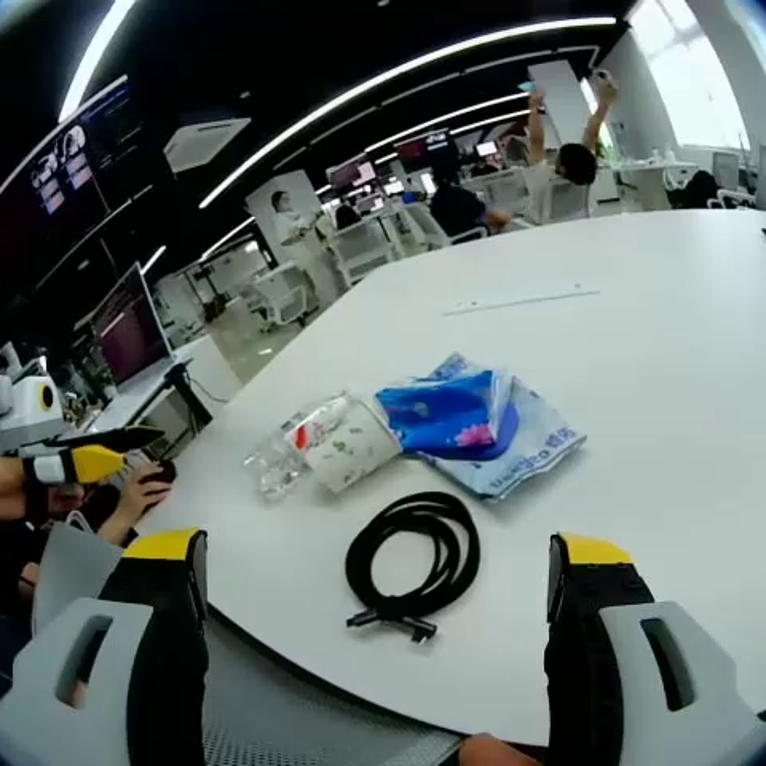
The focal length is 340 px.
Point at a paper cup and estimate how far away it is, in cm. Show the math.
Location: (359, 446)
Endpoints: (316, 479), (382, 421)
Size in the image = sqrt((382 - 316)**2 + (479 - 421)**2) = 88 px
Physical size ~ 8.5 cm
Distance = focal length * physical size / size in the image = 340 * 8.5 / 88 = 32.8 cm
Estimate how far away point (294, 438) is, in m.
0.377
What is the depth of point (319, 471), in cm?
31.3
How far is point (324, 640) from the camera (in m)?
0.204
